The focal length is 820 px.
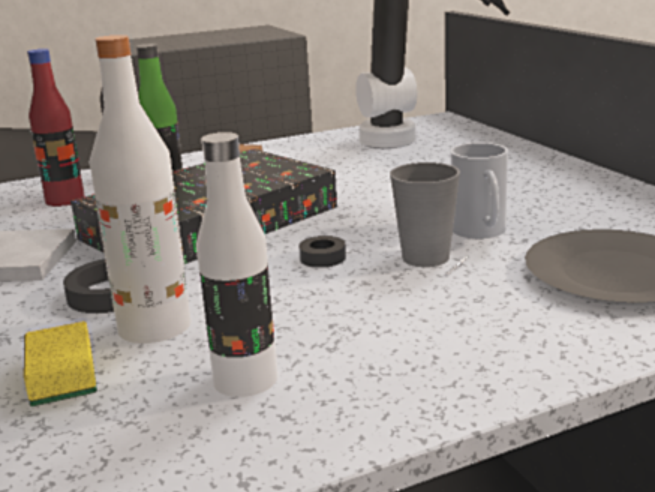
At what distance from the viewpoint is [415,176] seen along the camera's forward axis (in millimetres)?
995

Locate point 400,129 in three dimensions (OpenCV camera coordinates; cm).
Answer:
(13.1, -20.7, 144.3)

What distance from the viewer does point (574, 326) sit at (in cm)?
81.8

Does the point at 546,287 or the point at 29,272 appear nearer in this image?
the point at 546,287

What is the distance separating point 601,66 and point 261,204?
0.579 metres

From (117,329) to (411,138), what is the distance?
760 mm

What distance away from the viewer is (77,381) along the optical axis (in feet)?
2.454

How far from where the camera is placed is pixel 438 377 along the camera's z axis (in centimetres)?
74.6

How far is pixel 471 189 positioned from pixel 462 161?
0.038 metres

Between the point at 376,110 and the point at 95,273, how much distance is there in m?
0.642

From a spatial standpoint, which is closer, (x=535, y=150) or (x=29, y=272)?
(x=29, y=272)

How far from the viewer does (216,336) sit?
72.0 cm

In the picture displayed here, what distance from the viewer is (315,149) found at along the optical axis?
1.477 metres

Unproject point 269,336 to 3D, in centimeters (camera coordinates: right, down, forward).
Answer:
(-5.2, 8.1, 73.2)

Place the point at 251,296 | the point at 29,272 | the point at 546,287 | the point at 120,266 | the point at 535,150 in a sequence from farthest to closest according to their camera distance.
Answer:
the point at 535,150 → the point at 29,272 → the point at 546,287 → the point at 120,266 → the point at 251,296

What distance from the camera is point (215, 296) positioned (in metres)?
0.703

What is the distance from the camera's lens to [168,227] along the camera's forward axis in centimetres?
81.2
